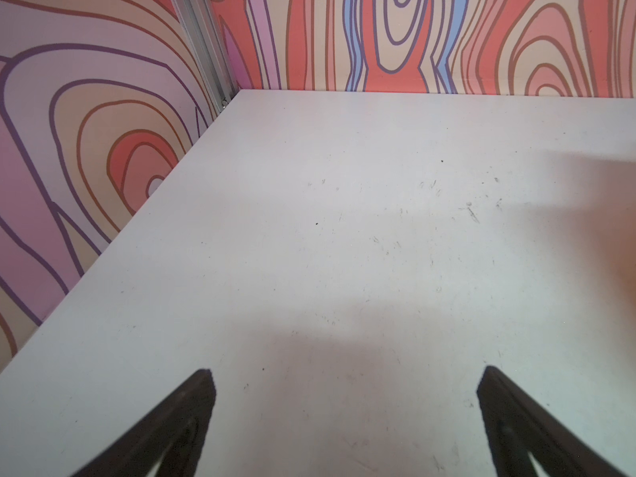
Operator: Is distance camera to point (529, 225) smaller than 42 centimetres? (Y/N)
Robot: Y.
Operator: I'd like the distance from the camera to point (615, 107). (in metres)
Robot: Roughly 0.279 metres.
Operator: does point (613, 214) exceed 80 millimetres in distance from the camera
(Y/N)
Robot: Y.
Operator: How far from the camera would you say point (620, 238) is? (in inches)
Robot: Roughly 7.1 inches.
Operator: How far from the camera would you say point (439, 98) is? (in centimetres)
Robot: Roughly 33.3 centimetres.
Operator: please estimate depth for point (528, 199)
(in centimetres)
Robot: Roughly 21.6 centimetres.
